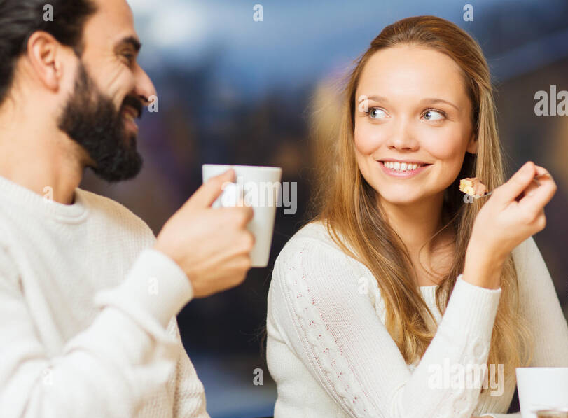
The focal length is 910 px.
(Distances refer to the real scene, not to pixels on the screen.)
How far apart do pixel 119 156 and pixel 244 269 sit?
1.03ft

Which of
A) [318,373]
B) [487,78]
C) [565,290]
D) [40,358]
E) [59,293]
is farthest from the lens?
[565,290]

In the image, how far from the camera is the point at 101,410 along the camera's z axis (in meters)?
1.02

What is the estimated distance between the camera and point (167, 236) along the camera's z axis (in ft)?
3.76

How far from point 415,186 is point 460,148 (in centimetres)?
13

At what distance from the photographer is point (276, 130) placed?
5003 mm

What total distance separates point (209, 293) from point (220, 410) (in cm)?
357

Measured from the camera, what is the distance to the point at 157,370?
1074 mm

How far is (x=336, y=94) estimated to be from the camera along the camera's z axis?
82.3 inches

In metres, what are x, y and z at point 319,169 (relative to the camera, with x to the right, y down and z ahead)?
(0.08, -0.09, 2.11)

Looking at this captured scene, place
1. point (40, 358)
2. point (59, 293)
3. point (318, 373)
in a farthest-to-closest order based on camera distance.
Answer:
1. point (318, 373)
2. point (59, 293)
3. point (40, 358)

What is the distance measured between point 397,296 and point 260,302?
11.0ft

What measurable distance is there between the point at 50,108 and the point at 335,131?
2.71 feet

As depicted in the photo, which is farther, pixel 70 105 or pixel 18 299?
pixel 70 105

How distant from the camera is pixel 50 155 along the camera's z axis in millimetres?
1348

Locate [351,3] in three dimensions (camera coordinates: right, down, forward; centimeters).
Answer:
(36, -108, 484)

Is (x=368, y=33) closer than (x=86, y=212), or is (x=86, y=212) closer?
(x=86, y=212)

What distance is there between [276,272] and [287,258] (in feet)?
0.12

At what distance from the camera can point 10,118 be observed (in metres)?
1.35

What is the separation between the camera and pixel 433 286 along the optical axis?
1853 mm

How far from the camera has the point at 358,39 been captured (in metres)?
4.89

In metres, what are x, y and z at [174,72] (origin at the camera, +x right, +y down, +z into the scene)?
(-0.58, -0.72, 4.82)

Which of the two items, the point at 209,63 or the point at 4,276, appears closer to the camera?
the point at 4,276
